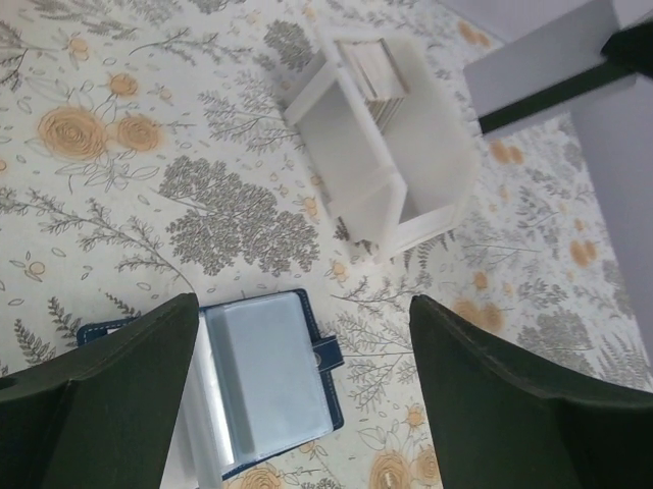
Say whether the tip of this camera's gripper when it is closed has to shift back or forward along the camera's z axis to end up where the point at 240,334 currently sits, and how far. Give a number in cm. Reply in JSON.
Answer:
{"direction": "forward", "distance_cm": 12.8}

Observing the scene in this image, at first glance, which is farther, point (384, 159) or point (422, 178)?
point (422, 178)

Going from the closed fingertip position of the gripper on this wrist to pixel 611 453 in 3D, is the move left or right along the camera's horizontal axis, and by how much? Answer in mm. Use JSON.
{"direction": "right", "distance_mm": 42}

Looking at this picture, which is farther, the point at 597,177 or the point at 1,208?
the point at 597,177

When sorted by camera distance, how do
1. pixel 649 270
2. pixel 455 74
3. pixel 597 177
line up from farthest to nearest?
pixel 597 177 > pixel 649 270 > pixel 455 74

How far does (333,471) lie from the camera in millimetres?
296

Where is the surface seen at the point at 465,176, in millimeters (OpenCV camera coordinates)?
(122, -60, 392)

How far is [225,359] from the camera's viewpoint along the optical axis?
0.881 feet

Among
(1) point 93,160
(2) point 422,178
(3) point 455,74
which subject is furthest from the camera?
(3) point 455,74

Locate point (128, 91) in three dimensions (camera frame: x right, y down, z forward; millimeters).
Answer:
(-142, -110, 308)

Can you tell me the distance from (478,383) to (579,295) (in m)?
0.559

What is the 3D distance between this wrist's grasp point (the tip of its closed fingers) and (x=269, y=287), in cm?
17.3

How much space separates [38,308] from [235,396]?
121mm

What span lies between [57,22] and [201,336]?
0.238 metres

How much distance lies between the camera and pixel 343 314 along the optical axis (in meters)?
0.347

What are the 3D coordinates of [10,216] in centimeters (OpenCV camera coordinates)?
(-17.8, -1.6, 23.9)

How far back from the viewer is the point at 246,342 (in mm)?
277

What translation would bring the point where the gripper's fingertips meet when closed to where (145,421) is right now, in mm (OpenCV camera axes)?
(-35, 22, -48)

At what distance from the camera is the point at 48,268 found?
241mm

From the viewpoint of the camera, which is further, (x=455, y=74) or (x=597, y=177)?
(x=597, y=177)

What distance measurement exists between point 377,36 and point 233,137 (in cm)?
14.7

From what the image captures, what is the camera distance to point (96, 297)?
250 mm

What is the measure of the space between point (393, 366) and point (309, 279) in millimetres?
100

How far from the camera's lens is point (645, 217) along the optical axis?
689mm

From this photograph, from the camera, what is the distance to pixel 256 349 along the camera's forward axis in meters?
0.278

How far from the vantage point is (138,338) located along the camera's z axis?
0.329 ft

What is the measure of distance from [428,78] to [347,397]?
27.6 centimetres
